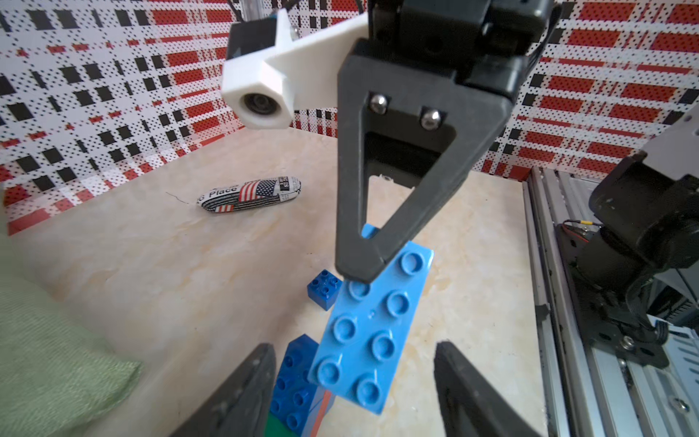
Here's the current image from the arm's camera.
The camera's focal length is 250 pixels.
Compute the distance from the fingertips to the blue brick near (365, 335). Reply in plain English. 0.9 centimeters in a straight line.
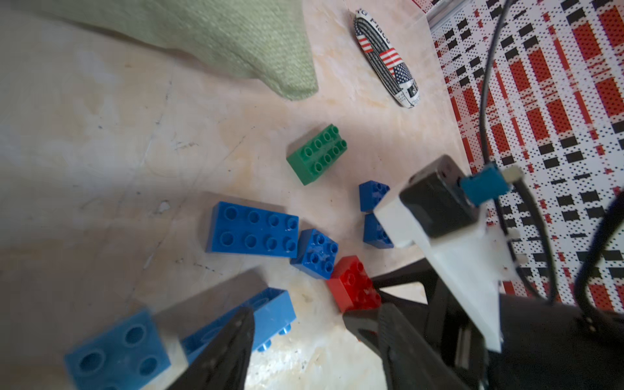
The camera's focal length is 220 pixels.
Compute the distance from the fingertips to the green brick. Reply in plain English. 14.1 centimeters in a straight line.
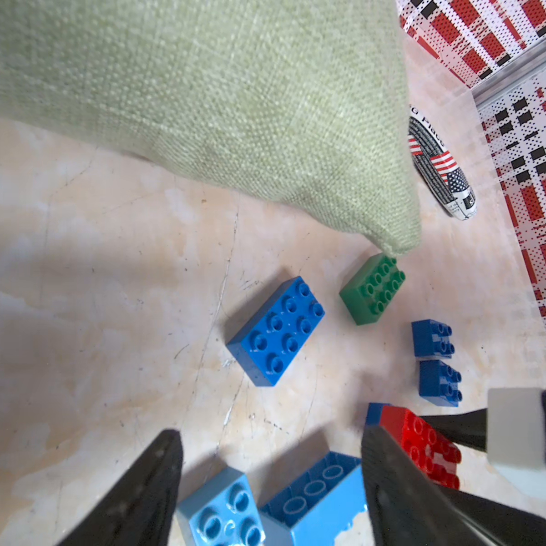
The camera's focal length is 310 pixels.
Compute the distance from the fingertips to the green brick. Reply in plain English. 17.7 centimeters in a straight line.
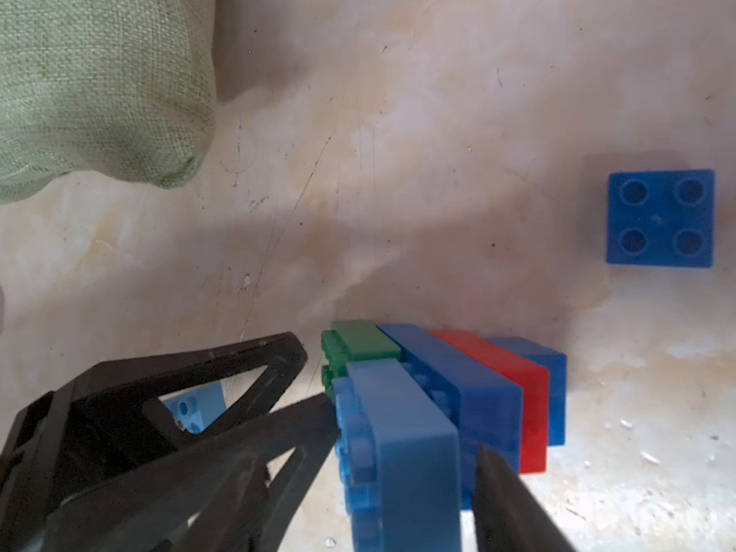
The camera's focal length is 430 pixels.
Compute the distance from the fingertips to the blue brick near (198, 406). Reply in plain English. 19.1 centimeters in a straight line.
